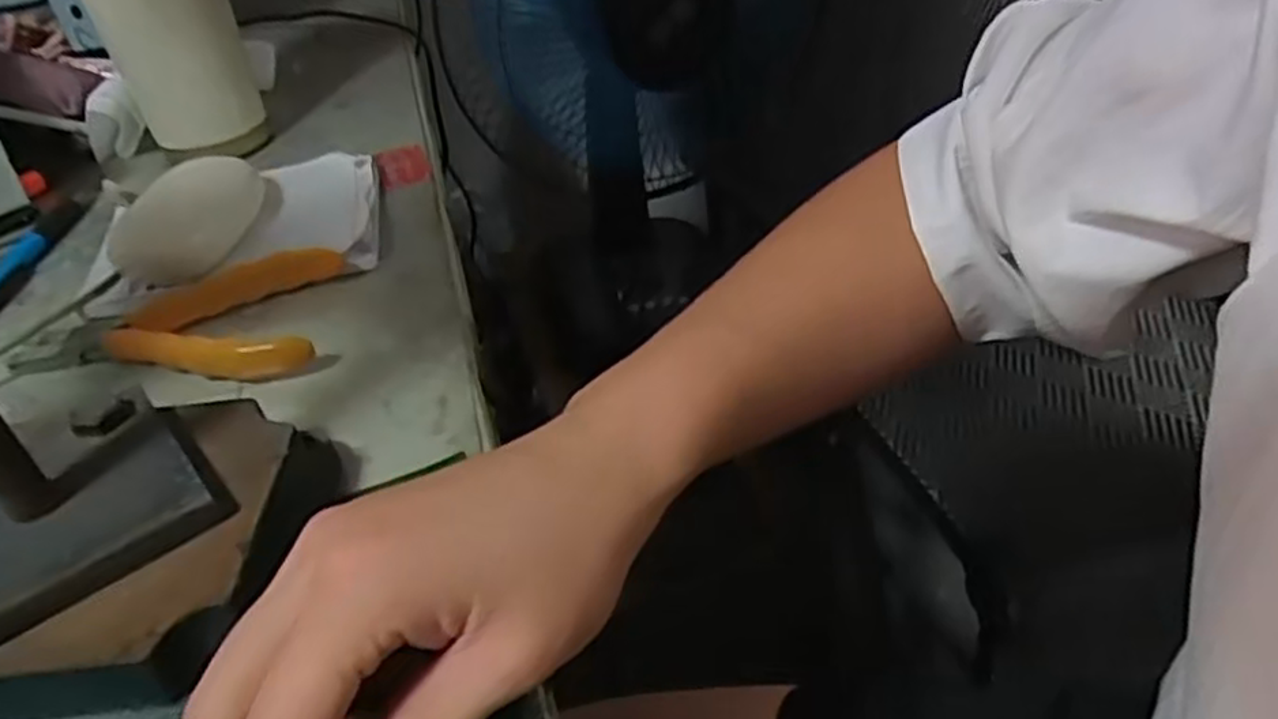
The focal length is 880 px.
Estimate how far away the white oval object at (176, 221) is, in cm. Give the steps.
Edge pixels: (127, 278), (247, 162)
Actual size across the line of sight ≈ 8.3 cm
Size in the image = √((247 - 127)² + (278 - 162)²) = 167 px
Depth = focal length × actual size / size in the image = 880 × 8.3 / 167 = 43.7 cm
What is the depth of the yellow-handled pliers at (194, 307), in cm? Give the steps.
Edge pixels: (90, 340), (348, 264)
Actual size across the line of sight ≈ 12.0 cm
Size in the image = √((348 - 90)² + (340 - 264)²) = 269 px
Depth = focal length × actual size / size in the image = 880 × 12.0 / 269 = 39.3 cm
